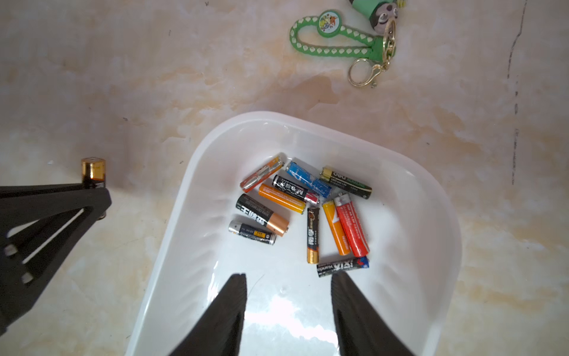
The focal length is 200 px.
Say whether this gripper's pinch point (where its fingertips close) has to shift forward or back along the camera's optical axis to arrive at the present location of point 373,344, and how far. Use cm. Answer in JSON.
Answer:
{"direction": "back", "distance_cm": 3.5}

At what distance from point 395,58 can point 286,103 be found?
105 millimetres

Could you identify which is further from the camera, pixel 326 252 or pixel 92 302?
pixel 92 302

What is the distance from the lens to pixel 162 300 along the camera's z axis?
16.3 centimetres

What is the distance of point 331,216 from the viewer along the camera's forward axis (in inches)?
6.77

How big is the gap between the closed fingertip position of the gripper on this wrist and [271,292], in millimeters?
100

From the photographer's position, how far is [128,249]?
0.202 meters

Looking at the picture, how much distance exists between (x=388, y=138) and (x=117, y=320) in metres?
0.310

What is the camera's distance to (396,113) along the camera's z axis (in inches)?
6.96

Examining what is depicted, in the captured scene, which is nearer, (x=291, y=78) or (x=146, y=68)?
(x=291, y=78)

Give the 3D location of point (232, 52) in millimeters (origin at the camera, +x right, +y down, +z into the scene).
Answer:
(-54, -115, 199)

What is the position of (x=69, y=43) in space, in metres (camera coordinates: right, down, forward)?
(-0.245, -0.139, 0.224)

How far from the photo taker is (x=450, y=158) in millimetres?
169

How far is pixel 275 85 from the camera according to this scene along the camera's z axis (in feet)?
0.629

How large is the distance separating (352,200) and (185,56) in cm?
21.3

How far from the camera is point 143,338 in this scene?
15.2 centimetres

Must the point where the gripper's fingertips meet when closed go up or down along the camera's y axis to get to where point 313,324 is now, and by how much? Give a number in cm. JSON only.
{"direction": "down", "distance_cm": 7.2}

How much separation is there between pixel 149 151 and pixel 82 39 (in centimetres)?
14.9

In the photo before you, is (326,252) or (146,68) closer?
(326,252)

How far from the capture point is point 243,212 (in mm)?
187

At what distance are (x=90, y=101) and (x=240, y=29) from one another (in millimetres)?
180

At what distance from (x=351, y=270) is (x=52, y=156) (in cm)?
33.2

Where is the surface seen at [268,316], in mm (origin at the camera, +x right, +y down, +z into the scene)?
(-16, 119, 181)

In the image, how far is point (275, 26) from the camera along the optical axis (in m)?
0.195

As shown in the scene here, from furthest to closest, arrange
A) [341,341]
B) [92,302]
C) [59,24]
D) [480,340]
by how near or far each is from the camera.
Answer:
[59,24]
[92,302]
[480,340]
[341,341]

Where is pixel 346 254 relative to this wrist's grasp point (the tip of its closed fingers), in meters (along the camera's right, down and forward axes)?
(0.052, 0.014, 0.079)

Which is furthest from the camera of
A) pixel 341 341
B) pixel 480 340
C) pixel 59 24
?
pixel 59 24
